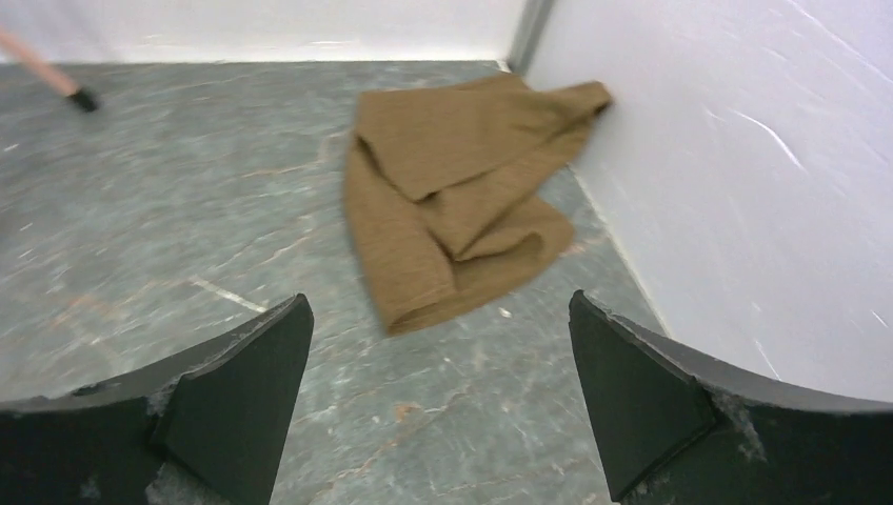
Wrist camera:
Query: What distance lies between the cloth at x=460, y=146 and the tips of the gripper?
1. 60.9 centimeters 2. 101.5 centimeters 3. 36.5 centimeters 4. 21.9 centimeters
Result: 3
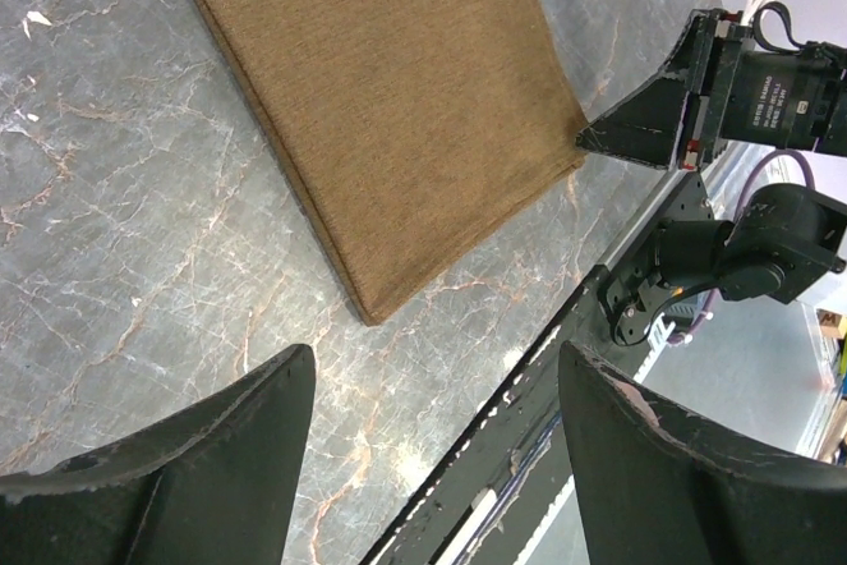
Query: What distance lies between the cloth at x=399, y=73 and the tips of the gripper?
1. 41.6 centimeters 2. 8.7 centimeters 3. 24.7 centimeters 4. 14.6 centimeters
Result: 3
